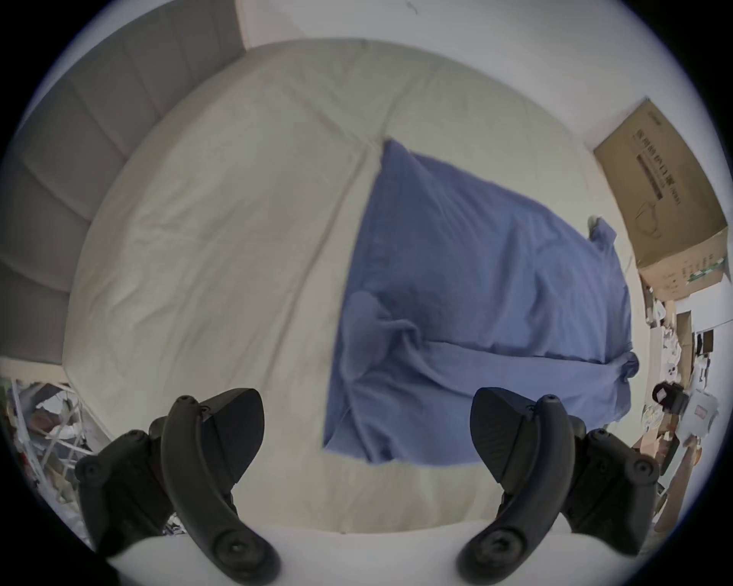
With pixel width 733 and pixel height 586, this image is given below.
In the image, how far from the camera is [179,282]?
0.180 metres

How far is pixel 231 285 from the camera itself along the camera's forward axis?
0.609 feet

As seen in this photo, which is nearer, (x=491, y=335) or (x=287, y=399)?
(x=287, y=399)

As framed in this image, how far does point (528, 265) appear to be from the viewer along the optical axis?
8.95 inches

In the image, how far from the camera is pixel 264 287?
18.9 centimetres

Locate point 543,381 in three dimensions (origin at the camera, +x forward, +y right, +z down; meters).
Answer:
(0.198, 0.219, 0.109)

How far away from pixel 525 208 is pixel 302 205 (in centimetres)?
30.8

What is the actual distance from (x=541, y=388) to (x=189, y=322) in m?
0.407

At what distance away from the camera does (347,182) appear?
0.723 ft

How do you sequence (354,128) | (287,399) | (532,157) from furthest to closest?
(532,157), (354,128), (287,399)

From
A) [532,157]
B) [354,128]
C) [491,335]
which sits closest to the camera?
[491,335]

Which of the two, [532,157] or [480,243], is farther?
[532,157]

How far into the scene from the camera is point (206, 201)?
0.202 m

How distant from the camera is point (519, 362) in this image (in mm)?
199

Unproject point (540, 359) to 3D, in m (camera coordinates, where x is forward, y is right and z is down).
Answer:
(0.203, 0.213, 0.080)

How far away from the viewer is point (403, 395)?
181mm

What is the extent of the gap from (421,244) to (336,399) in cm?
16.9

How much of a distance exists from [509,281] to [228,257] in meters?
0.309

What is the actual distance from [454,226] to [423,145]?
0.134 m

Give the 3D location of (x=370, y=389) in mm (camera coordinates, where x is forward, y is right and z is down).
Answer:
(180, 4, 84)

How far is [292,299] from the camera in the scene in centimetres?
18.9

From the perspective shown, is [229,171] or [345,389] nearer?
[345,389]

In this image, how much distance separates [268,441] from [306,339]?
0.349ft
